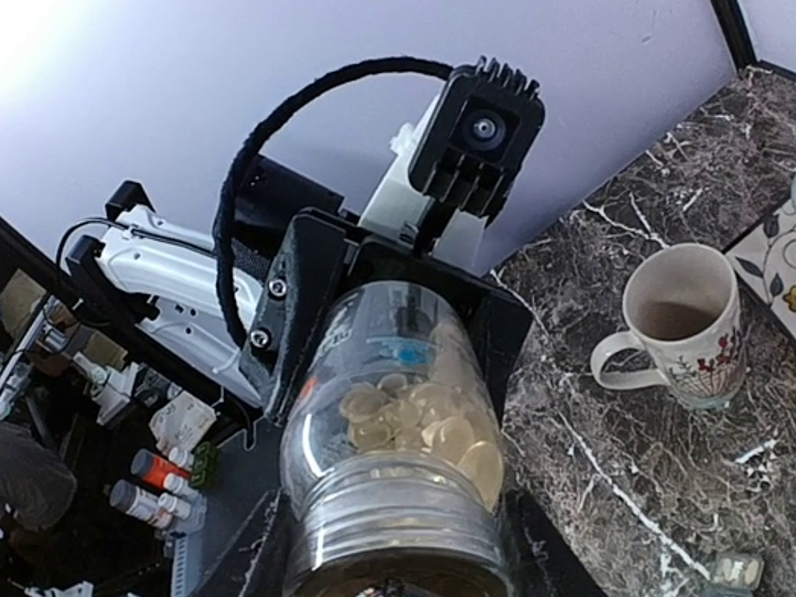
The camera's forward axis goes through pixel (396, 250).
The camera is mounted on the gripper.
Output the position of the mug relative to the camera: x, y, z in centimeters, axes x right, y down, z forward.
[23.8, 4.4, 38.9]
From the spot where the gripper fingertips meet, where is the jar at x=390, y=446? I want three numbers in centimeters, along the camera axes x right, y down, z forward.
[-0.1, -1.7, -0.4]
